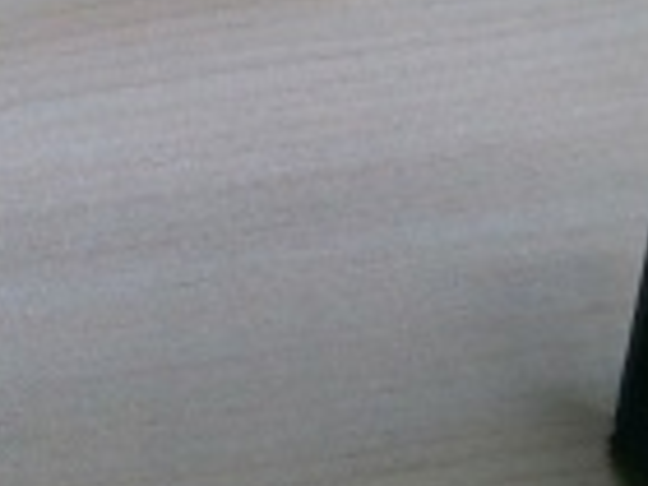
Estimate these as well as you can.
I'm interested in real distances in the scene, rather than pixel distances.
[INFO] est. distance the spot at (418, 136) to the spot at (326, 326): 33 millimeters.
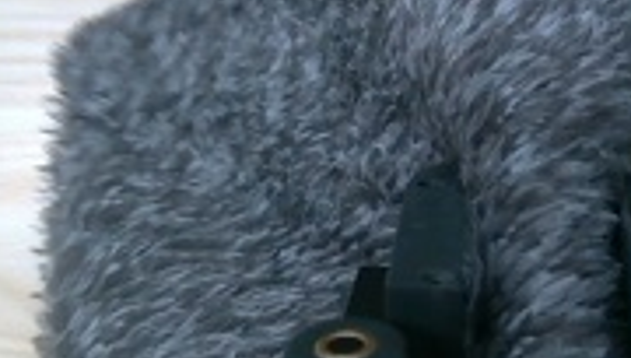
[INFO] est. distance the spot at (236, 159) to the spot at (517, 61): 54 millimeters.
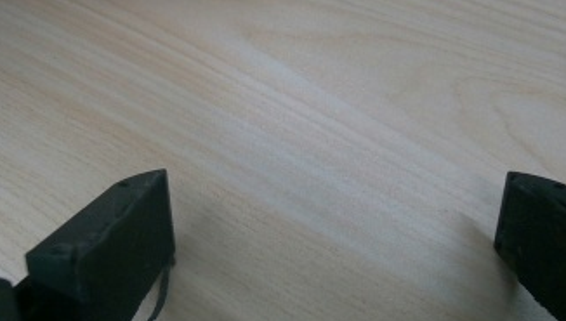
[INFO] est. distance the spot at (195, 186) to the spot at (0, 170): 59 millimeters.
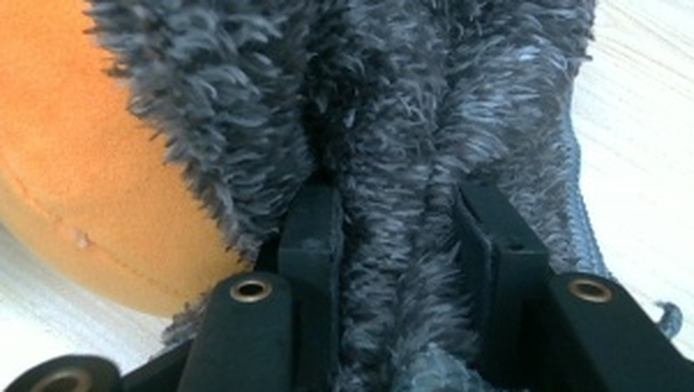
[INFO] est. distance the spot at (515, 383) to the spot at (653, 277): 146 millimeters.
